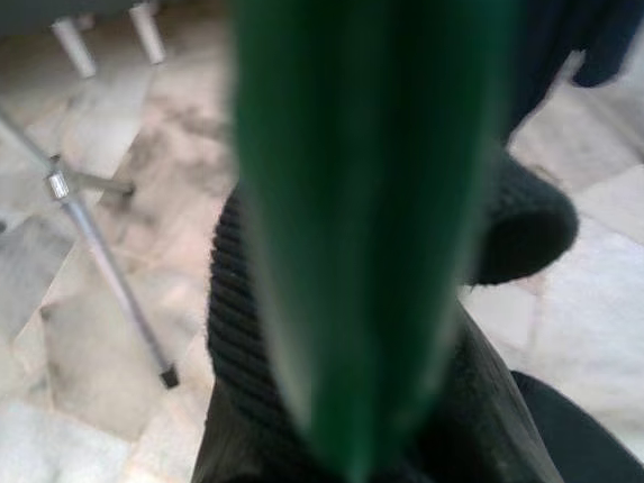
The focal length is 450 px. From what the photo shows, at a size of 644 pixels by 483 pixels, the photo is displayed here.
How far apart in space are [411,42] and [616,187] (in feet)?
3.43

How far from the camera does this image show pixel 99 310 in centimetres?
82.2

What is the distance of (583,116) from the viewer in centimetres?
103.2

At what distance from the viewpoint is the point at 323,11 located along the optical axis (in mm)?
65

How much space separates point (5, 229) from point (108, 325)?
1.159 feet

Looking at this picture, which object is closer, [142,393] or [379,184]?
[379,184]

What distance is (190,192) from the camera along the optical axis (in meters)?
0.95

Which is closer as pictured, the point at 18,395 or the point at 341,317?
the point at 341,317

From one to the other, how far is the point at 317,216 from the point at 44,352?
0.90 metres

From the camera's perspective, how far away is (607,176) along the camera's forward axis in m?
0.94

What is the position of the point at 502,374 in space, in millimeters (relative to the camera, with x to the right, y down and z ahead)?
(33, 24, 82)

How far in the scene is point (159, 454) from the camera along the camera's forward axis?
2.298 feet

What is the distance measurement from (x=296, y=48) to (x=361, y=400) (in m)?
0.05

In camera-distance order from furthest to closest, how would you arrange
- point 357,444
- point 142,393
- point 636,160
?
1. point 636,160
2. point 142,393
3. point 357,444

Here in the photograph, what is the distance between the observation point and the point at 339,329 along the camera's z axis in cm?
6.8

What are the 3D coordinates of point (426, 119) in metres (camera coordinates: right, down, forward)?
(0.017, -0.020, 0.073)

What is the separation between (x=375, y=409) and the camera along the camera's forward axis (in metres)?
0.07

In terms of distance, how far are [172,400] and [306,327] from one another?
2.481 ft

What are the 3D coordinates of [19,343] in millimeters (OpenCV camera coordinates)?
(-550, 185, 797)

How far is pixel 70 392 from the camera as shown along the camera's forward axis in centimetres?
75.0

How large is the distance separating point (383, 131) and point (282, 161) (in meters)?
0.02

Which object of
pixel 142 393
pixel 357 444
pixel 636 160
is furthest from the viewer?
pixel 636 160

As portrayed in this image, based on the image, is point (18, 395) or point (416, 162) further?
point (18, 395)
